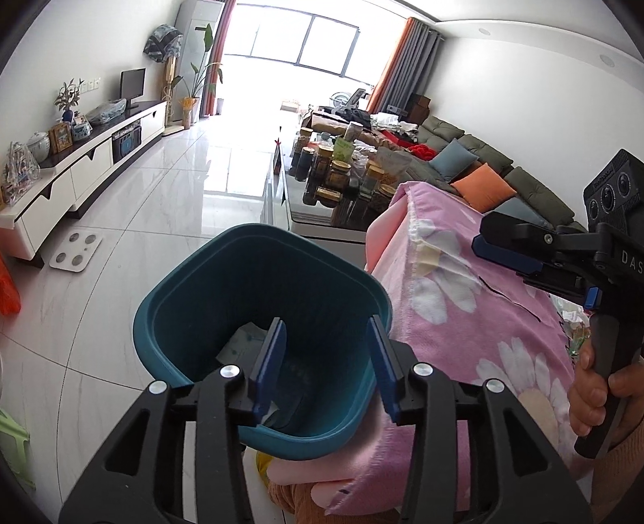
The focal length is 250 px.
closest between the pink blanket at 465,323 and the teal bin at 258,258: pink blanket
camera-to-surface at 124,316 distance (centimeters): 71
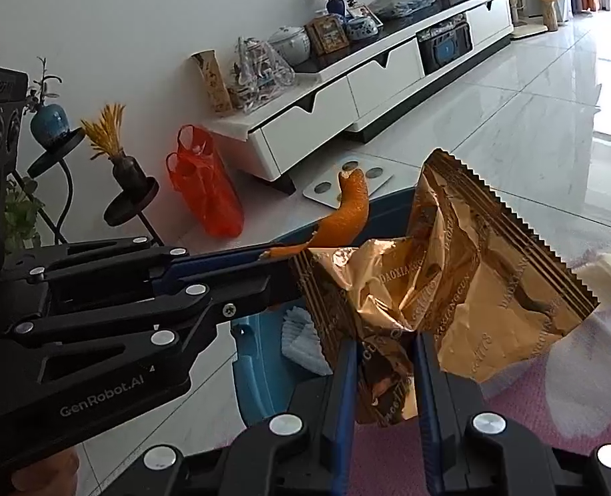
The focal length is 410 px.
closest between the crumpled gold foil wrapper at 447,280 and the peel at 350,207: crumpled gold foil wrapper
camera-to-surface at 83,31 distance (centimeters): 121
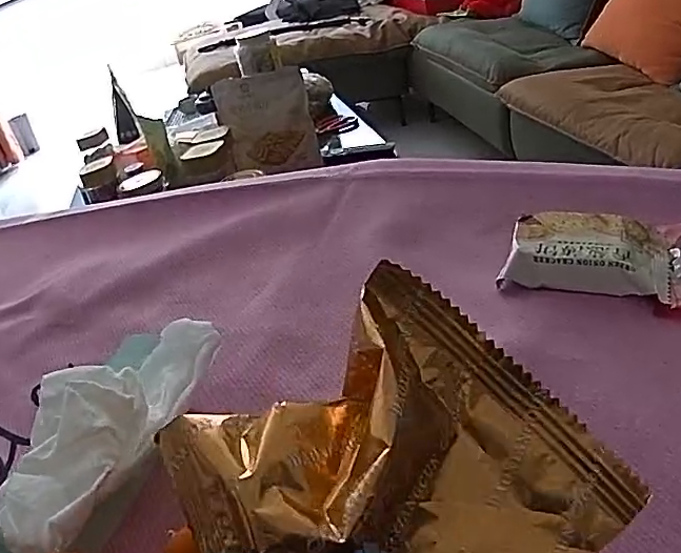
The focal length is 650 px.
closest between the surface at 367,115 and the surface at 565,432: surface at 565,432
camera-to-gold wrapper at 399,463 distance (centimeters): 13
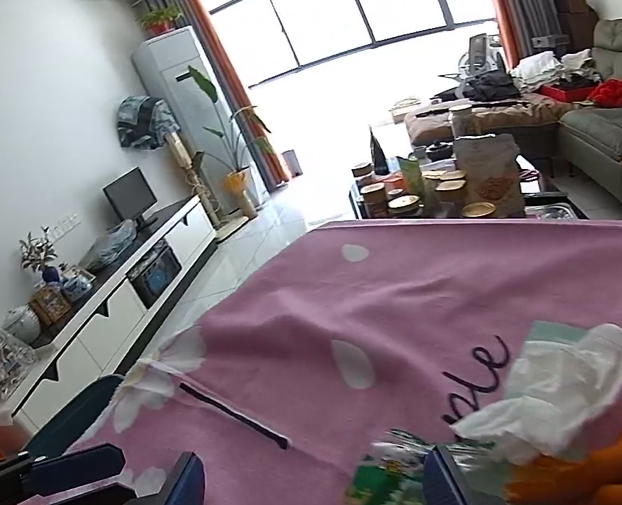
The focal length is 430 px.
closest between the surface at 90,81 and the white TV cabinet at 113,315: white TV cabinet at 113,315
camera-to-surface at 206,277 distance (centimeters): 263
